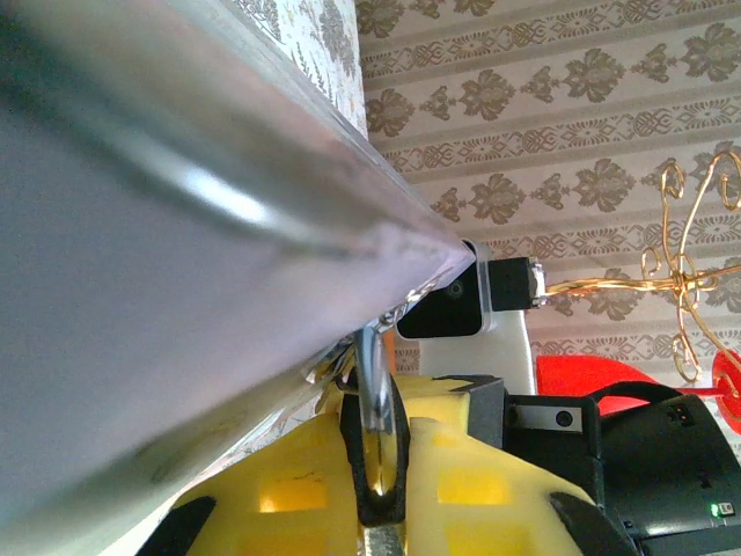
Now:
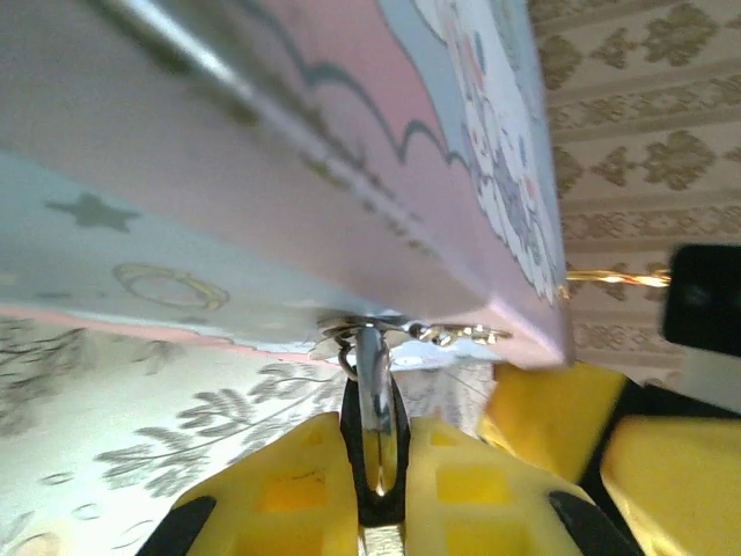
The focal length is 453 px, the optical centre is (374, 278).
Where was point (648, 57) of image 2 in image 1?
[466, 111]
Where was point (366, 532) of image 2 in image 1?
moved
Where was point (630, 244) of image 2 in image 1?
hidden
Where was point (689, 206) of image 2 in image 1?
[510, 237]
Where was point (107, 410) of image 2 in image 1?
out of view
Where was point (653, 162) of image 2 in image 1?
[479, 201]
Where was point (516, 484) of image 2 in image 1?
on the gripper
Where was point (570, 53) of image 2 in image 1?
[403, 105]
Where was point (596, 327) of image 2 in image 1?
hidden
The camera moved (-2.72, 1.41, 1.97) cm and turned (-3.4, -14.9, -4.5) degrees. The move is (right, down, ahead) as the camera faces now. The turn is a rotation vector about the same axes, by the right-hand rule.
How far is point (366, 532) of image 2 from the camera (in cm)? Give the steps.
Match in image 1: it moved, so can't triangulate
Depth ≈ 7.3 cm
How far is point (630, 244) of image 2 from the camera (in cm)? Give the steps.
Match in image 1: hidden, so can't triangulate
Depth ≈ 54.9 cm
